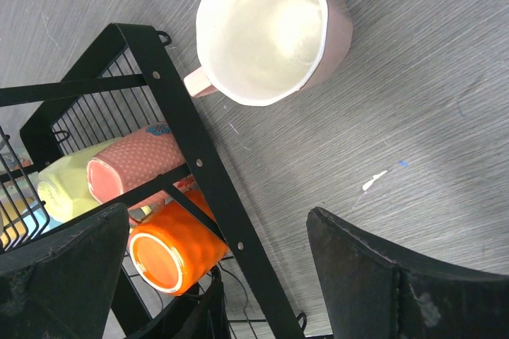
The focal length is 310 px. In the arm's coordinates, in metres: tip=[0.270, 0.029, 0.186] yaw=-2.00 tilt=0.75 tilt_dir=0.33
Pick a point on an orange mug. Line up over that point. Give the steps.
Orange mug: at (175, 250)
Going straight down, the gripper lands at: (320, 137)
Error right in the image ~ -0.095 m
Error up in the image ~ -0.100 m
Image right, in the arm's axes = (cos(yaw), sin(yaw)) = (cos(-2.00), sin(-2.00)) = (-0.416, -0.909)
Image up, in the arm's axes = (-sin(yaw), cos(yaw)) = (0.909, -0.416)
Move = error right * image right + error up * image up = -0.095 * (-0.416, -0.909) + (-0.100) * (0.909, -0.416) = (-0.051, 0.128) m
Target = tip + move = (0.270, 0.029) + (-0.051, 0.128) = (0.219, 0.157) m
Distance to move = sqrt((-0.051)**2 + 0.128**2) = 0.138 m
Already lined up (within 0.02 m)? 0.138 >= 0.02, so no
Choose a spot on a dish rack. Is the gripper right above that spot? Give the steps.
Dish rack: at (126, 99)
Going straight down, the gripper lands at: (320, 137)
Error right in the image ~ -0.254 m
Error up in the image ~ 0.020 m
Image right, in the arm's axes = (cos(yaw), sin(yaw)) = (cos(-2.00), sin(-2.00)) = (-0.416, -0.909)
Image up, in the arm's axes = (-sin(yaw), cos(yaw)) = (0.909, -0.416)
Move = error right * image right + error up * image up = -0.254 * (-0.416, -0.909) + 0.020 * (0.909, -0.416) = (0.124, 0.223) m
Target = tip + move = (0.270, 0.029) + (0.124, 0.223) = (0.394, 0.252) m
Distance to move = sqrt(0.124**2 + 0.223**2) = 0.255 m
Lined up (within 0.02 m)? 0.255 >= 0.02, so no
